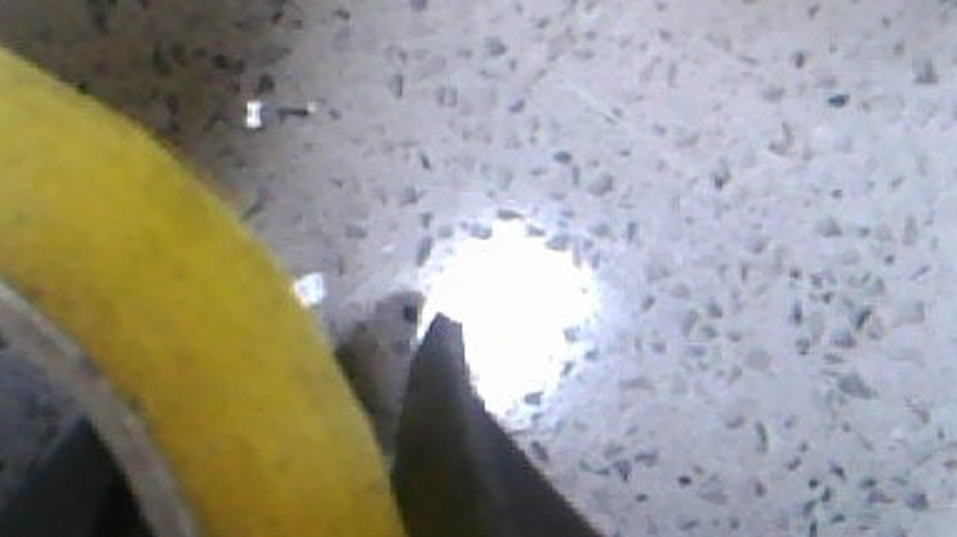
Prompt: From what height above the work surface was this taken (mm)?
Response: approximately 137 millimetres

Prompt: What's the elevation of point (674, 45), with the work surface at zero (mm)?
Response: approximately 0 millimetres

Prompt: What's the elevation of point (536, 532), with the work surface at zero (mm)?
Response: approximately 48 millimetres

